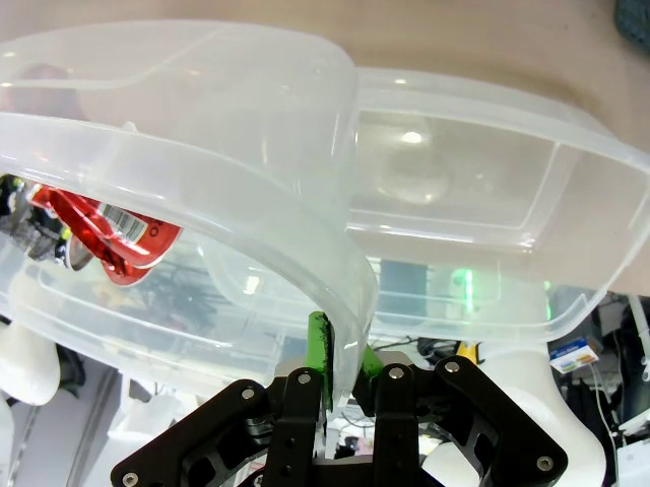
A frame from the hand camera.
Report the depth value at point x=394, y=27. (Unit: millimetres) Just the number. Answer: 225
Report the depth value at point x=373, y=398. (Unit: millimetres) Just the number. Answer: 113
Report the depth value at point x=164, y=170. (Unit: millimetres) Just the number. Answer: 94
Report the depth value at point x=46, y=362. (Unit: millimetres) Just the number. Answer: 456
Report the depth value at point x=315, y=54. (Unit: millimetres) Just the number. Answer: 245
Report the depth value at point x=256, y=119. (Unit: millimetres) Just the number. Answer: 273
